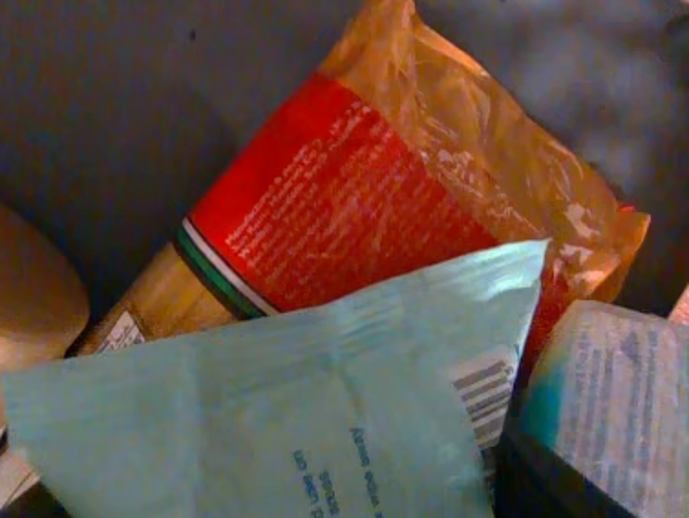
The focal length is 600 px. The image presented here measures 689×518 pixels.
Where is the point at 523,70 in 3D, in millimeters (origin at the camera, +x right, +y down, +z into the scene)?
(44, -47, 147)

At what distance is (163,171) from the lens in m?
0.13

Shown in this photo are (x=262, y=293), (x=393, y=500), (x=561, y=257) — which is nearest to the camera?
(x=393, y=500)

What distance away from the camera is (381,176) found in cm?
10.7

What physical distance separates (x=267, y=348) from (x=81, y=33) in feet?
0.30

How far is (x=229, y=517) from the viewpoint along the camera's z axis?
7.0 cm

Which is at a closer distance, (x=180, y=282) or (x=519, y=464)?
(x=519, y=464)

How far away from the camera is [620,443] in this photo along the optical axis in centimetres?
9.8

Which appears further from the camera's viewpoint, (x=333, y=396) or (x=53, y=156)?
(x=53, y=156)

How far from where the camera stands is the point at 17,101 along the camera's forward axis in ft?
0.41

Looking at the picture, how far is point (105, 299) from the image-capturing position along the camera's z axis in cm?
13.5

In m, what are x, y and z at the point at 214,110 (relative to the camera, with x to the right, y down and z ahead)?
(-0.030, -0.034, 0.134)

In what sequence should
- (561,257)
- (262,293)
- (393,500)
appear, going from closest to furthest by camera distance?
(393,500) → (262,293) → (561,257)

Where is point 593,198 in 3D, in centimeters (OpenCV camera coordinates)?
(5.5, -1.4, 13.5)

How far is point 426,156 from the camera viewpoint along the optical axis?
0.362 feet

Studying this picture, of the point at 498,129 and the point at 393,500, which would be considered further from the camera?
the point at 498,129

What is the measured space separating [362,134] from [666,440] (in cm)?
7.1

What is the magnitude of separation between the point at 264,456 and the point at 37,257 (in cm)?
6.8

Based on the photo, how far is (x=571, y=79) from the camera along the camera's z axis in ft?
0.49

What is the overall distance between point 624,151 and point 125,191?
0.12 m

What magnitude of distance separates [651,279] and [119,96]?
0.435ft

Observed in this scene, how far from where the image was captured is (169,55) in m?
0.13

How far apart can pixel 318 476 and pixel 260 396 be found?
0.01 meters
